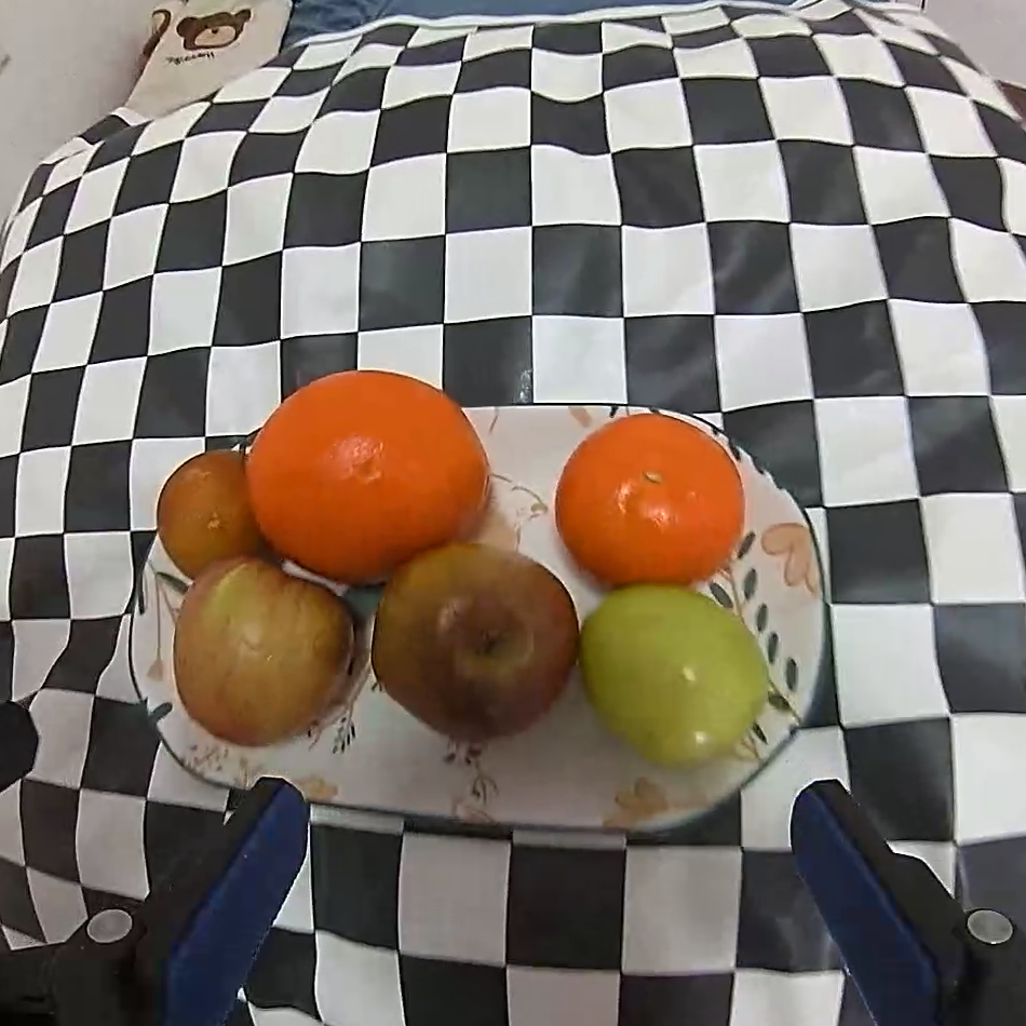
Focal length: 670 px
A grasp on the green apple near column 673, row 672 requires a jaw opening of about 5.8 cm.
The floral oval plate near column 367, row 750 appears at a camera distance of 23.2 cm.
In camera coordinates, the black-and-white checkered cloth near column 799, row 228 has a depth of 23.7 cm.
